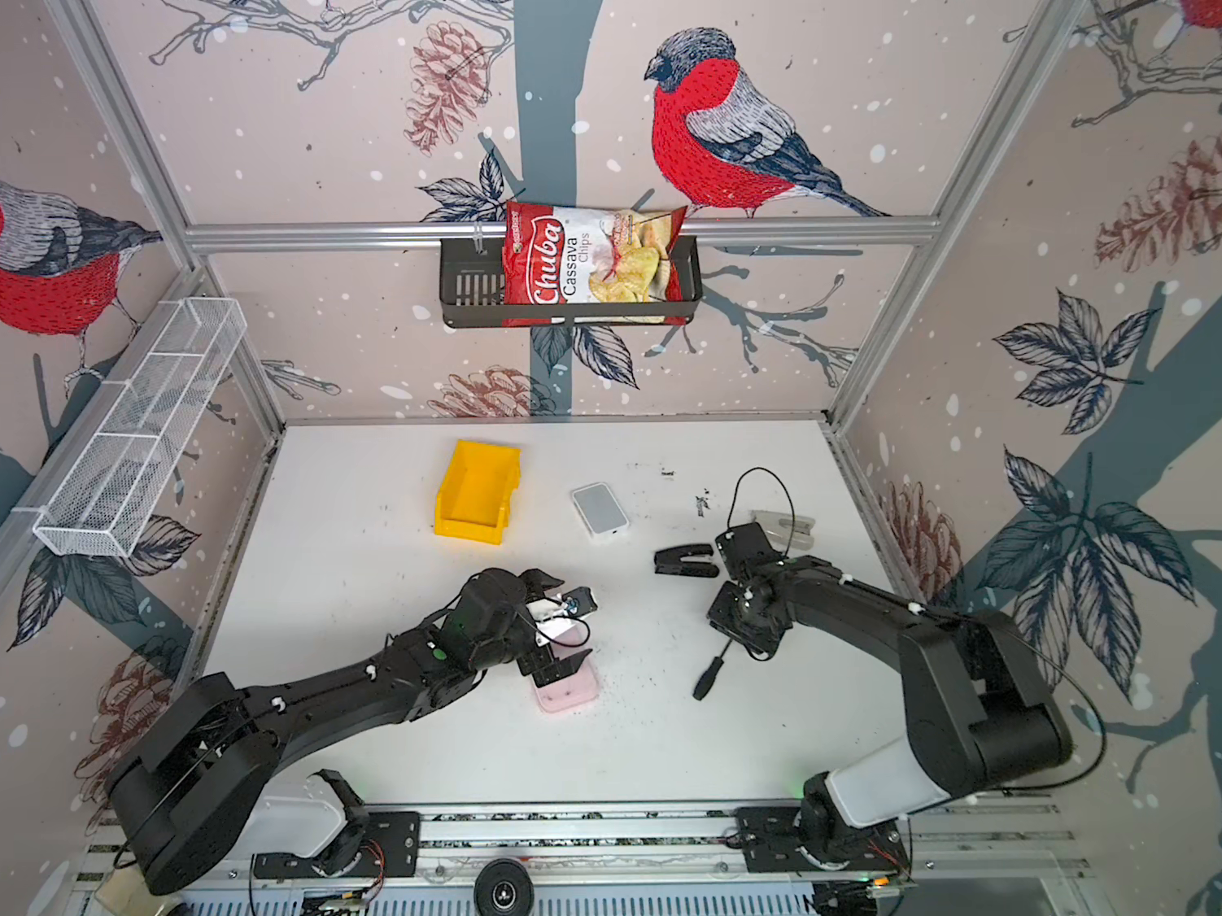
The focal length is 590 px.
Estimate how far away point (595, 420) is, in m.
1.27
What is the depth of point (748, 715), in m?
0.84
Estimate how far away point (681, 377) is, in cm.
121.1
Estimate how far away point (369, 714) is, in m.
0.54
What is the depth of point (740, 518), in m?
1.07
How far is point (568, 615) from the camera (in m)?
0.69
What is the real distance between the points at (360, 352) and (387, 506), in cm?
31.0
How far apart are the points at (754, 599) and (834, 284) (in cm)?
65.5
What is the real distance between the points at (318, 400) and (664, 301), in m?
0.73
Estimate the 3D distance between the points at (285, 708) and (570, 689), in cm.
47.2
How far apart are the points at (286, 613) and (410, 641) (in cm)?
44.0
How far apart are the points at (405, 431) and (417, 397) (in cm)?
8.2
